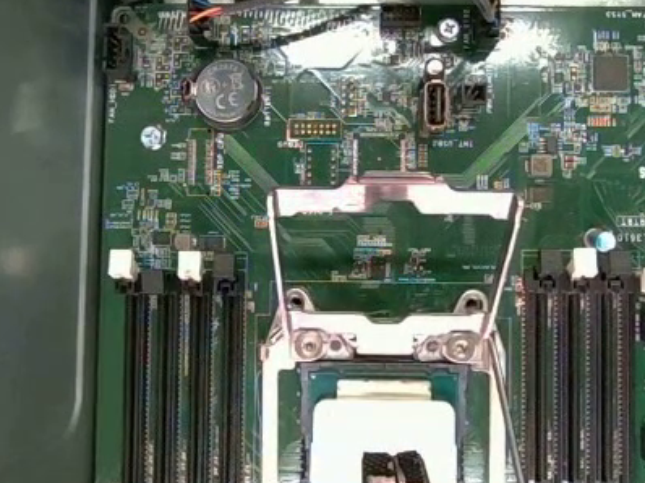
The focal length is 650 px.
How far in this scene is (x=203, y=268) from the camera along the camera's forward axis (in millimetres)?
193

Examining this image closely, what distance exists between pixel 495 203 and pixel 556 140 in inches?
2.36

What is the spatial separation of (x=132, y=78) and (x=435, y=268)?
0.376 feet

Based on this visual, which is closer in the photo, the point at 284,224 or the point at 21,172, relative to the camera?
the point at 21,172

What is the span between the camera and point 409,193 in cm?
14.9

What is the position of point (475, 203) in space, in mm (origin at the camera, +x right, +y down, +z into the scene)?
(37, -9, 153)

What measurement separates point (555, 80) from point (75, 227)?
0.513 ft

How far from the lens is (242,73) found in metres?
0.20

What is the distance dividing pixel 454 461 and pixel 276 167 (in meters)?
0.10

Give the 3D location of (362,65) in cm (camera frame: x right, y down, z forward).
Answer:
(1.3, -5.6, 20.3)

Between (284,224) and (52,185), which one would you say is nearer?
(52,185)

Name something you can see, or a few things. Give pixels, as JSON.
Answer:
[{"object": "cpu cover", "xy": [396, 196]}]

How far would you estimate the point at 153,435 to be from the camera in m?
0.20

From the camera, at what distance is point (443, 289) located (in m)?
0.20

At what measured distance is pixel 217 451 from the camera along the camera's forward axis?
20.4cm

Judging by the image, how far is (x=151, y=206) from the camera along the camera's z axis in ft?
0.68

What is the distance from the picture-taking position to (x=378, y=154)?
203 mm
